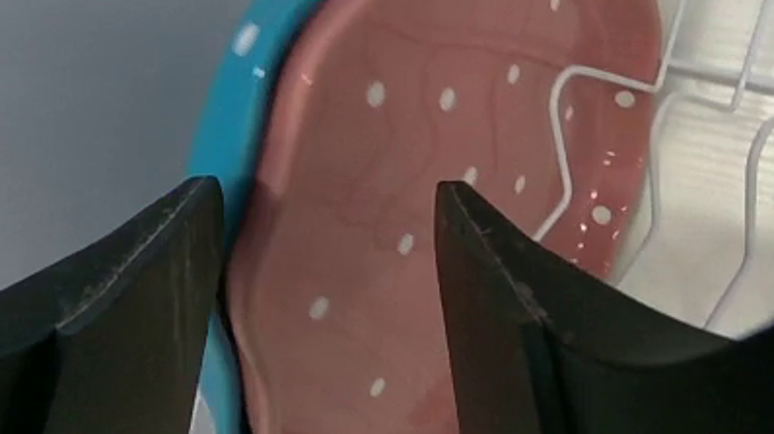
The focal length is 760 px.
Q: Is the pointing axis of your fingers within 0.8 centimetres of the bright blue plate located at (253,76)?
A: nope
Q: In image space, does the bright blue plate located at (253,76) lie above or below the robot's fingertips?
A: above
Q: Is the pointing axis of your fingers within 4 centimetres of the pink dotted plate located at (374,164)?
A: yep
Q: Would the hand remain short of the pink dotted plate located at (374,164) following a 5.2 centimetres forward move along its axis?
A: nope
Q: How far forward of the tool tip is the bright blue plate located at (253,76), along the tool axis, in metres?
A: 0.02
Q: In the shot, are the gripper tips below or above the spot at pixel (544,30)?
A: below
